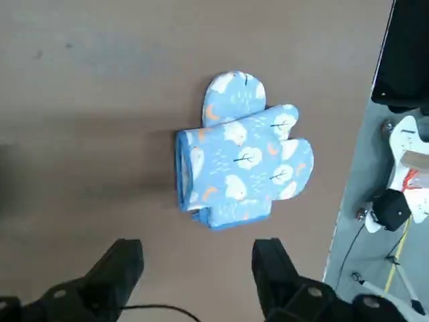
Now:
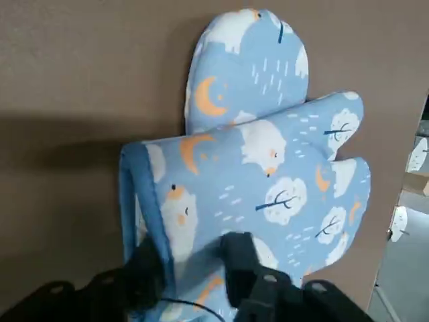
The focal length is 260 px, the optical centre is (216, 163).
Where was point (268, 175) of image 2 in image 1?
[238, 145]
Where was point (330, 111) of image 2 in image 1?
[274, 114]
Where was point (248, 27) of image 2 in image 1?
[229, 81]
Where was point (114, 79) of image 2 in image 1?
[173, 106]
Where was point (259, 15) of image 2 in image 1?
[234, 75]
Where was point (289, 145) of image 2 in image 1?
[249, 132]
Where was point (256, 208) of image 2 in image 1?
[233, 160]
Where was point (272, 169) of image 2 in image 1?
[240, 143]
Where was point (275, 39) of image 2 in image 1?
[243, 83]
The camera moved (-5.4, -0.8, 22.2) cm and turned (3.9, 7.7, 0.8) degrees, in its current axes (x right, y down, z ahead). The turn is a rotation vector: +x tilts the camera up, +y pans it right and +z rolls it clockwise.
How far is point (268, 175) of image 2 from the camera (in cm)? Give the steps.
Match in image 1: (238, 145)
Lens distortion: small
Corrected for the turn = (238, 145) rotated by (-3.9, -7.7, -0.8) degrees = (203, 163)
Disparity in x = 203 - 268 = -65 px
Pixels from centre = 203 - 216 = -13 px
Depth = (focal length * move right - pixels from centre * move ahead) / disparity = (260 * (-5.4) - (-13) * 22.2) / (-65) = (-1404 - (-288.6)) / (-65) = -1115.4 / (-65) = 17.2 cm
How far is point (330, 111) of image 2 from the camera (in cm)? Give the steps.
Match in image 1: (274, 114)
Lens distortion: small
Corrected for the turn = (274, 114) rotated by (-3.9, -7.7, -0.8) degrees = (237, 132)
Disparity in x = 237 - 330 = -93 px
Pixels from centre = 237 - 216 = 21 px
Depth = (focal length * move right - pixels from centre * move ahead) / disparity = (260 * (-5.4) - 21 * 22.2) / (-93) = (-1404 - 466.2) / (-93) = -1870.2 / (-93) = 20.1 cm
